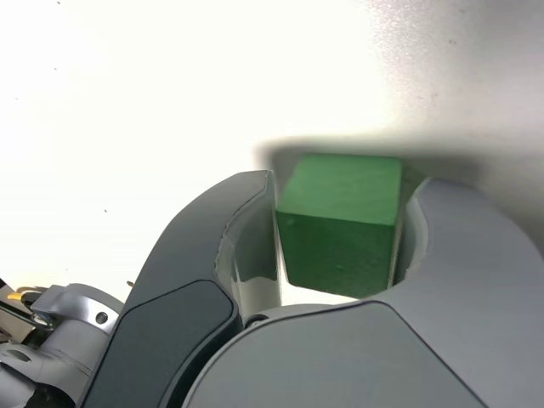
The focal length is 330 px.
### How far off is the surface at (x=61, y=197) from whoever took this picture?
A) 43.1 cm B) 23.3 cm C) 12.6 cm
B

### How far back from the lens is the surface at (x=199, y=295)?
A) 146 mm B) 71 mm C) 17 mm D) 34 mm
B

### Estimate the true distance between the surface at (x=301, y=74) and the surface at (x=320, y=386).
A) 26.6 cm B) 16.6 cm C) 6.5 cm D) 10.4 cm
D

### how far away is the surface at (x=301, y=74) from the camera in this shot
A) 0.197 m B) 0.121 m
B

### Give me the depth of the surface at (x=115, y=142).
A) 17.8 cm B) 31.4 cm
A

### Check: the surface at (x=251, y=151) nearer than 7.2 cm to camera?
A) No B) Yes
A

